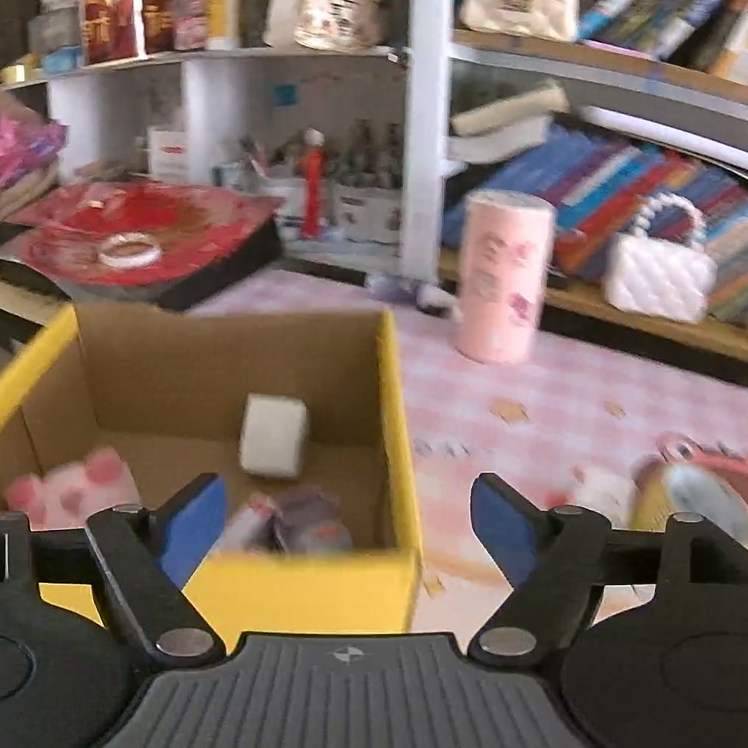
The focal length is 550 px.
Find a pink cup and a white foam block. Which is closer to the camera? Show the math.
Pink cup: pixel (505, 277), depth ≈ 50.4 cm
White foam block: pixel (274, 434), depth ≈ 37.7 cm
Compare the depths: 37.7 < 50.4
Closer to the camera: white foam block
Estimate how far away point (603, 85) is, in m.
0.58
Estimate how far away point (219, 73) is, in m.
0.82
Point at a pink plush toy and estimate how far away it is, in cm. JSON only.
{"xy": [72, 489], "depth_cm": 27.3}
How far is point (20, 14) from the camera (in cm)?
118.9
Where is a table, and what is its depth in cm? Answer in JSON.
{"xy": [549, 409], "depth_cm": 48.3}
